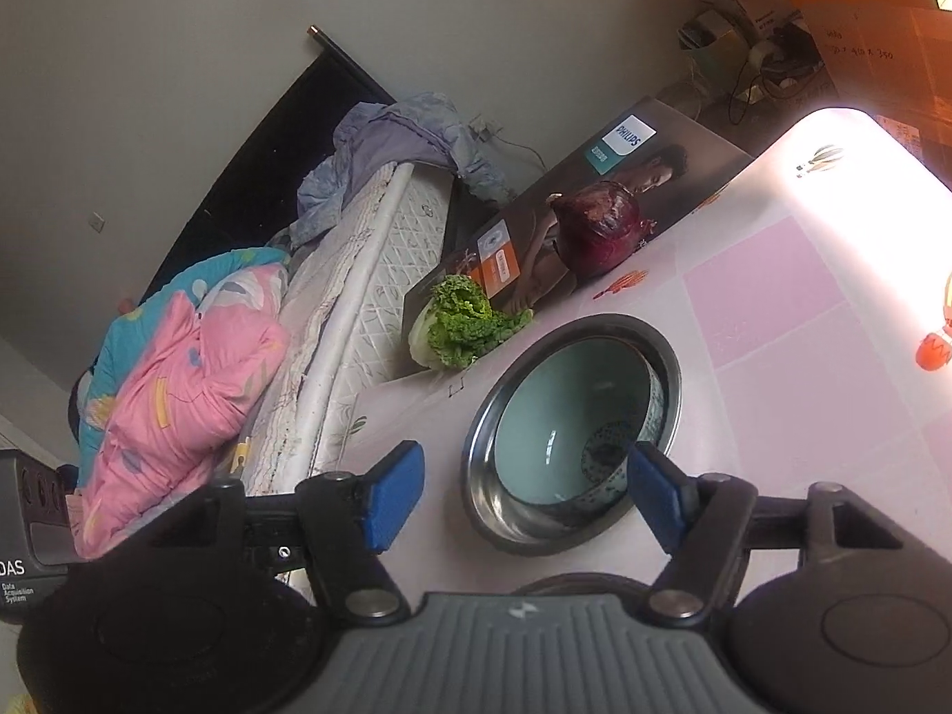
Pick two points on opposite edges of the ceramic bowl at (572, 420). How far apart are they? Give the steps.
Physical span ≈ 11.7 cm
Edges: (531, 505), (628, 343)
Apparent span = sqrt((628 - 531)^2 + (505 - 343)^2) = 189 px
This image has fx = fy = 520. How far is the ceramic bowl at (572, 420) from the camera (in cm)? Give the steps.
Depth = focal length * physical span / apparent span = 520 * 11.7 / 189 = 32.2 cm
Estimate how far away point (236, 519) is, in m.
0.07
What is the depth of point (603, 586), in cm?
23.7
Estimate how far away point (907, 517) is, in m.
0.18
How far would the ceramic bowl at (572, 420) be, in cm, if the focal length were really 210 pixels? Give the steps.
Depth = focal length * physical span / apparent span = 210 * 11.7 / 189 = 13.0 cm
